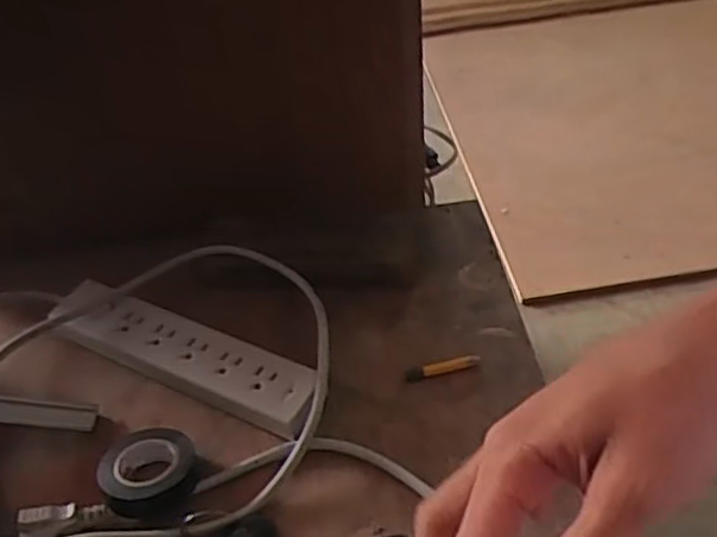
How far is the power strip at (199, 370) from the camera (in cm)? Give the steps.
Edges: (53, 308), (308, 411)
Real size ≈ 21.1 cm
Size in the image = √((308 - 53)² + (411 - 308)²) = 275 px
Focal length ≈ 750 px
Distance from the camera = focal length · real size / size in the image = 750 · 21.1 / 275 = 57.5 cm
